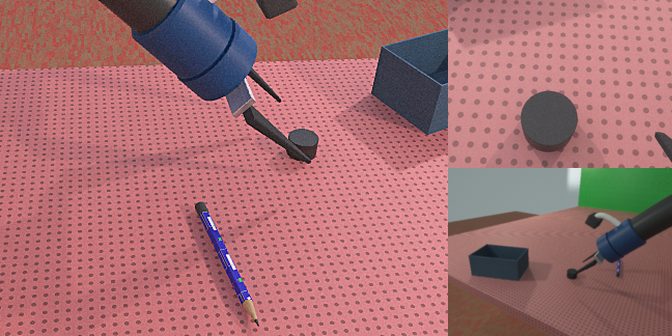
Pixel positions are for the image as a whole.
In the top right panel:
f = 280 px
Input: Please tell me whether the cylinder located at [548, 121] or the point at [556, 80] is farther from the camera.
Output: The more distant is the point at [556, 80].
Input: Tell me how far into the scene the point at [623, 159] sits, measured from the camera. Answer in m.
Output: Estimated at 0.167 meters.
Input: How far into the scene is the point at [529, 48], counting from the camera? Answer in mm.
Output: That's 193 millimeters.
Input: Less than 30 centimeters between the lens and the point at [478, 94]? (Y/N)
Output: Y
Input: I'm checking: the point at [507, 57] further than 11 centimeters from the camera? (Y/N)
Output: Y
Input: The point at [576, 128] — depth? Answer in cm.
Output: About 17.3 centimeters.
